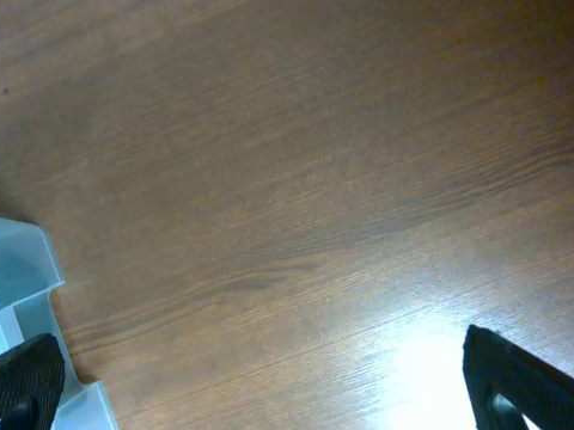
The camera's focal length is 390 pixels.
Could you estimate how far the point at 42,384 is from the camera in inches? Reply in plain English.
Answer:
The camera is 3.0 inches from the point at 42,384.
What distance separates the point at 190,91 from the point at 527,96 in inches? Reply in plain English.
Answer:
Around 13.1 inches, point to point.
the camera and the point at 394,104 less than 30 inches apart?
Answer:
Yep.
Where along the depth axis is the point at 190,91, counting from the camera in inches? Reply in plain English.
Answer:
15.1 inches or so.
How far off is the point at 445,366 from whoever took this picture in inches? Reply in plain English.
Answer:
Looks like 15.3 inches.
